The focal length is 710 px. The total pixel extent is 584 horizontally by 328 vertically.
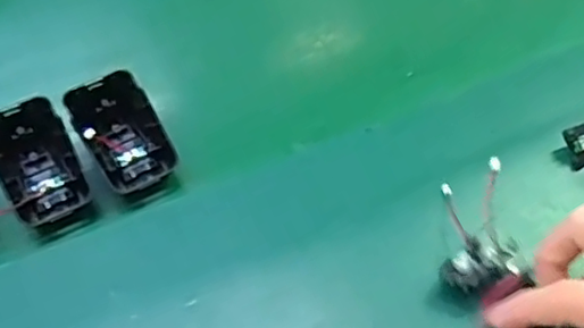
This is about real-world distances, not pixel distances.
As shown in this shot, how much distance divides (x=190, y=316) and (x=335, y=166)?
137 millimetres

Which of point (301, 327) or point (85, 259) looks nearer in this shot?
point (301, 327)

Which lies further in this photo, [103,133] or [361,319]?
[103,133]

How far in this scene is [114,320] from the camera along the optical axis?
1.182 ft

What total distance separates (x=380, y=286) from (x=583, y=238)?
0.350 feet

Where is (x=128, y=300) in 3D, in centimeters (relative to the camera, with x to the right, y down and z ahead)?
(-8.4, 7.0, 36.7)

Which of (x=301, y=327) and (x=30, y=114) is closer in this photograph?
(x=301, y=327)

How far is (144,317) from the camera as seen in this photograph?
0.359 m

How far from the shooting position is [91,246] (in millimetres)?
393

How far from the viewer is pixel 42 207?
15.83 inches

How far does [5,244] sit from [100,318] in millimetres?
81

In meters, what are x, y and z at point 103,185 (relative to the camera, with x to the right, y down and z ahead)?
(-0.107, 0.012, 0.407)

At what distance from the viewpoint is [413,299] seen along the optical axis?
1.180 feet

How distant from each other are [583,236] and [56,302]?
0.262 meters

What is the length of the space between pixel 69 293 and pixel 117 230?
4.3cm

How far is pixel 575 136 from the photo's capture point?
40.7 centimetres

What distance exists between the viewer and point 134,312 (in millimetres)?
361

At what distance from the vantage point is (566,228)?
31.6 centimetres

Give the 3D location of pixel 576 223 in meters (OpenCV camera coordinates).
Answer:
(0.128, 0.027, 0.312)

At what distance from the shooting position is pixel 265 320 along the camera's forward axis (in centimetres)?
35.5

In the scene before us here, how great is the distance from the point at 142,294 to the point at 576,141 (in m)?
0.259
